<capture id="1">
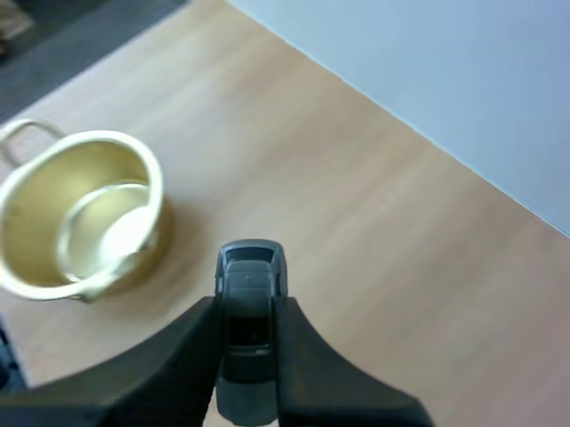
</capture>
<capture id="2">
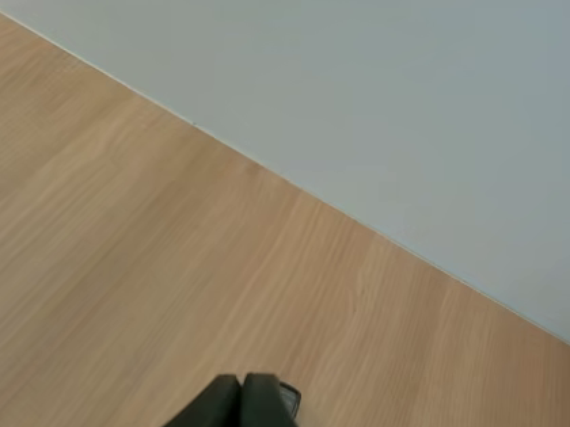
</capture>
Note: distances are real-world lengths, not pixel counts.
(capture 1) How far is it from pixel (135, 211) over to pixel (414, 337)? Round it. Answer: 31 centimeters
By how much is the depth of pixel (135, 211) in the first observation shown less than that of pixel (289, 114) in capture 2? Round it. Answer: 8 centimeters
